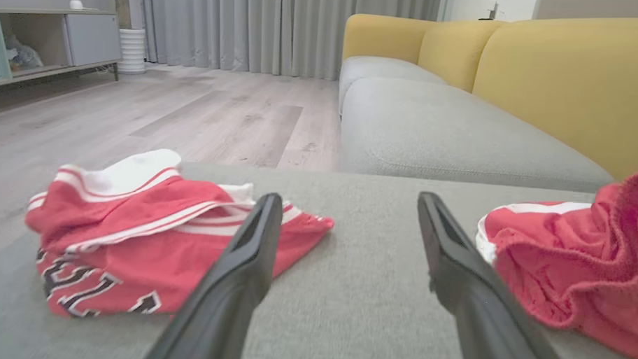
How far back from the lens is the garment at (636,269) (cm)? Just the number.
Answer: 20.6
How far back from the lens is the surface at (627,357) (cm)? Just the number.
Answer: 21.2
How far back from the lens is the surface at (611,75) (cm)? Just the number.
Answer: 75.9
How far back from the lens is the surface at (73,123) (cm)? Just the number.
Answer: 176.8
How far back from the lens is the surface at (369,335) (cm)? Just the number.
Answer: 22.8
